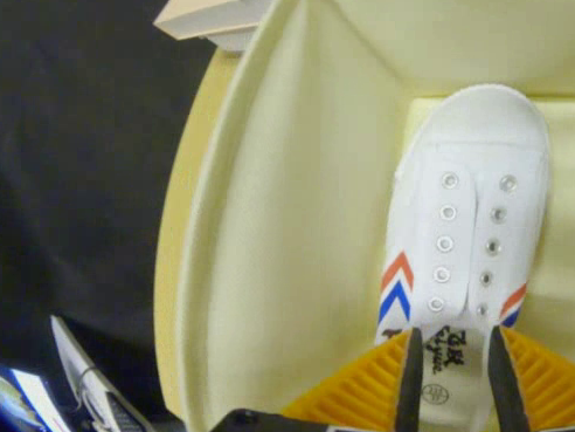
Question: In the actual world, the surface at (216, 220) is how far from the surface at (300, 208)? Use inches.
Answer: 1.7 inches

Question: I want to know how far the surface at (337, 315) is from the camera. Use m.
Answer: 0.193 meters

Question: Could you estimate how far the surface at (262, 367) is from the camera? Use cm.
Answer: 15.1 centimeters

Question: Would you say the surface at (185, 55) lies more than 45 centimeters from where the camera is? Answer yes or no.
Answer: yes

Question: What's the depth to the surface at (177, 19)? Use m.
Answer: 0.303 meters

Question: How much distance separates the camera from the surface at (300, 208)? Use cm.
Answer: 16.4 centimeters

